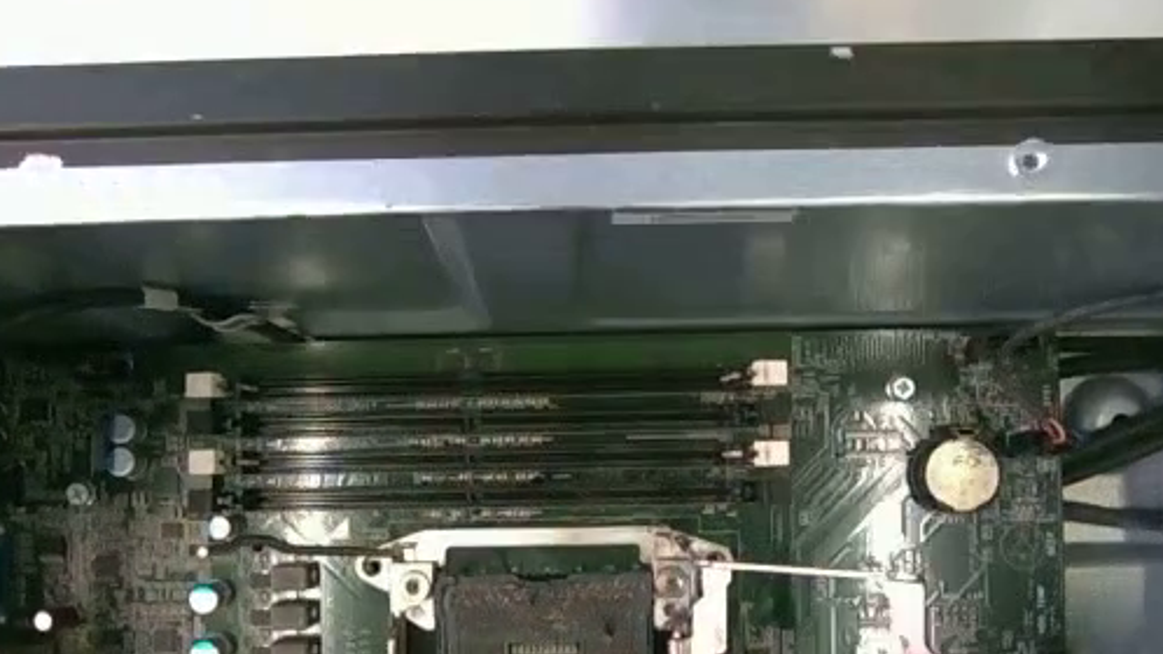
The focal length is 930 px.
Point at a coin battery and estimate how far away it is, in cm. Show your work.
Location: (953, 470)
Opposite edges: (907, 470), (1000, 470)
Apparent size = 1000 − 907 = 93 px
Actual size ≈ 2.4 cm
Distance from the camera = focal length × actual size ÷ apparent size = 930 × 2.4 ÷ 93 = 24.0 cm
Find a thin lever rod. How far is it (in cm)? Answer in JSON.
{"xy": [813, 573], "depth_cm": 25.3}
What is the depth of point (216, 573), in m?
0.257
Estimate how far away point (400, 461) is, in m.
0.255
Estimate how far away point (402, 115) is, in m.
0.107
